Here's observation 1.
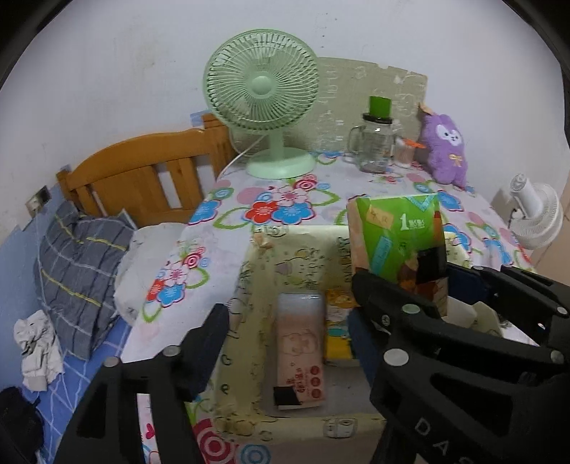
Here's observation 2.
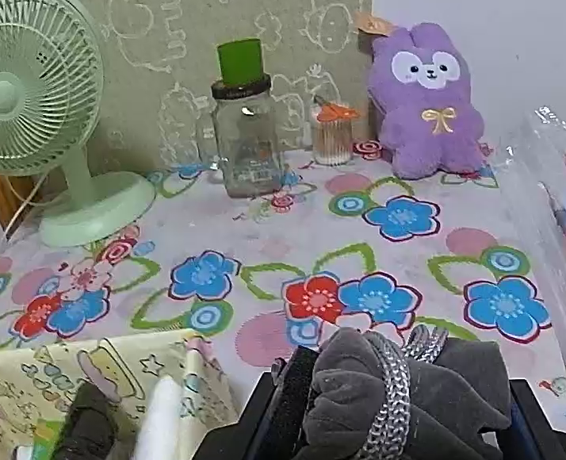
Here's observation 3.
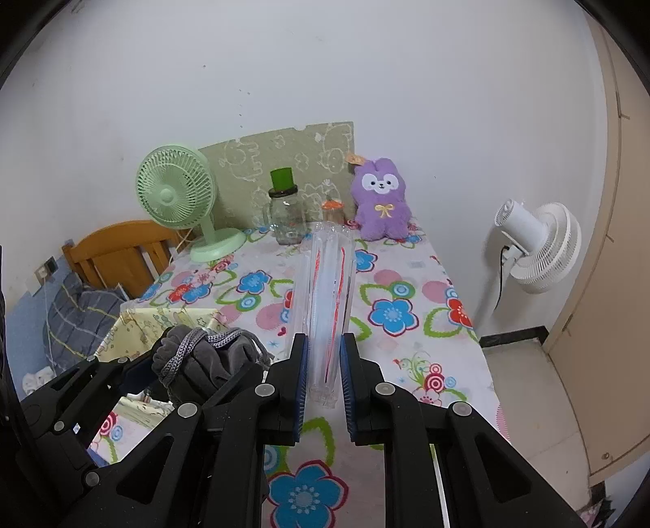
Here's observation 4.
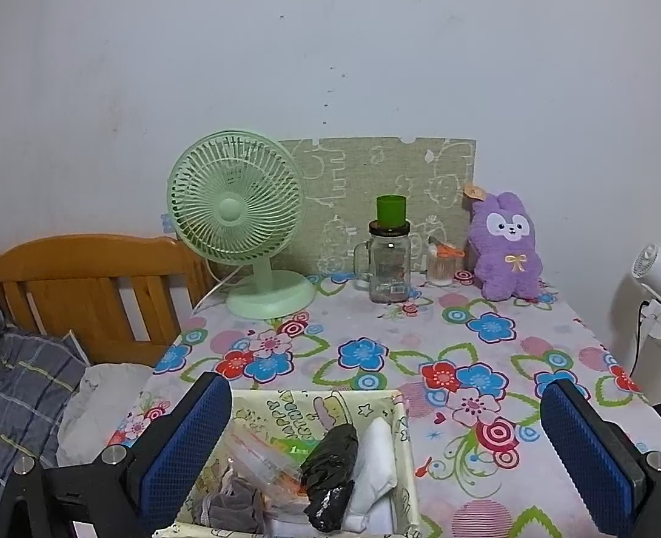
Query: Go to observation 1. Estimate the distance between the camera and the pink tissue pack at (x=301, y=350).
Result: 7.0 in.
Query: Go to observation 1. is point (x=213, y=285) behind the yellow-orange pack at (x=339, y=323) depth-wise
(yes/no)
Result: Yes.
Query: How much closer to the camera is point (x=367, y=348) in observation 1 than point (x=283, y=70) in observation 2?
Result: 24.1 in.
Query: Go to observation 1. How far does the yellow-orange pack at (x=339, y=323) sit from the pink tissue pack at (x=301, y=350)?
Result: 1.7 in.
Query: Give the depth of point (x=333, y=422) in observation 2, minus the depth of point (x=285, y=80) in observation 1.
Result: -9.1 in.
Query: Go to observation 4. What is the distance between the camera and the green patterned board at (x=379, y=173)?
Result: 28.8 in.
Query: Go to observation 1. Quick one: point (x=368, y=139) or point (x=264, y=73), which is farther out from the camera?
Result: Point (x=368, y=139).
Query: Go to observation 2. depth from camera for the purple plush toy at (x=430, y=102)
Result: 22.7 in.
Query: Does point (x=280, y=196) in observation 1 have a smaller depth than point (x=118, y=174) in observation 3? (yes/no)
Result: Yes.
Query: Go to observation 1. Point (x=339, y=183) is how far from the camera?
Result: 18.0 in.
